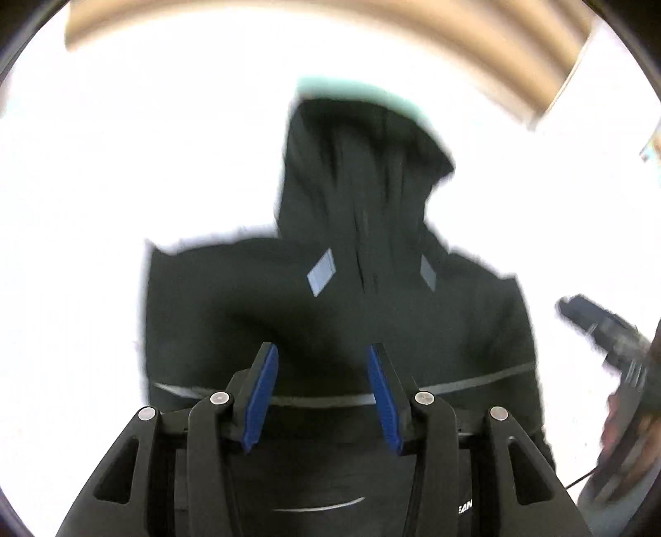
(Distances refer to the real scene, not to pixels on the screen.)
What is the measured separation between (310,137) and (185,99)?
26.2cm

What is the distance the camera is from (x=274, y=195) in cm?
29.2

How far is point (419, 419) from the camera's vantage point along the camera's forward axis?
0.232 ft

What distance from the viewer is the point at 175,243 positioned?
0.232 meters

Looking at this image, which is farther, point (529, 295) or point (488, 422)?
point (529, 295)

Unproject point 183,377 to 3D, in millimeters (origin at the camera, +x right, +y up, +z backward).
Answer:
(-119, -80, -175)

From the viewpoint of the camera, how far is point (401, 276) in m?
0.277

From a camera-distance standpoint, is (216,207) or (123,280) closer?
(123,280)

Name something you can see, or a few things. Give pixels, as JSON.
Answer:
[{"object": "bed", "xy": [82, 248]}]

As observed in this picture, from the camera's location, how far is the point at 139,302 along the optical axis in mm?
194

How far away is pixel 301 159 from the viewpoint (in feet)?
0.892

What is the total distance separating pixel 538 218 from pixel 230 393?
60.2cm

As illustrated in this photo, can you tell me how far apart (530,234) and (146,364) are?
2.094 feet

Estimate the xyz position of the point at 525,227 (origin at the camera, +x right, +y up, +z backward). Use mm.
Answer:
(409, 108, -402)

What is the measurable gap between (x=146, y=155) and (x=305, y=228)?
0.258 m

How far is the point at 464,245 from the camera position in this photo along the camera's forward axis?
35.1 cm

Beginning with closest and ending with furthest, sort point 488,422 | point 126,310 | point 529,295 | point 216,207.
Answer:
point 488,422 < point 126,310 < point 216,207 < point 529,295

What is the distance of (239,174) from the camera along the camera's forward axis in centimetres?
29.3
